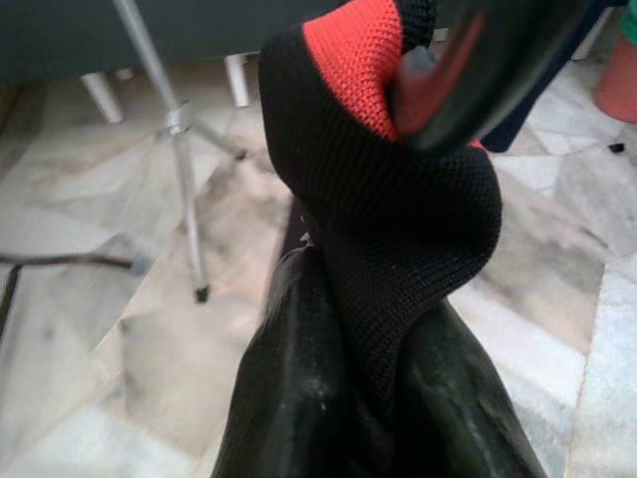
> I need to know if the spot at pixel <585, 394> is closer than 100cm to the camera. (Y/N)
Y
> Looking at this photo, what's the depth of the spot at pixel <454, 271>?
about 6.0cm
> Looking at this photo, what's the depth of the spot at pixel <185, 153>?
about 75.9cm
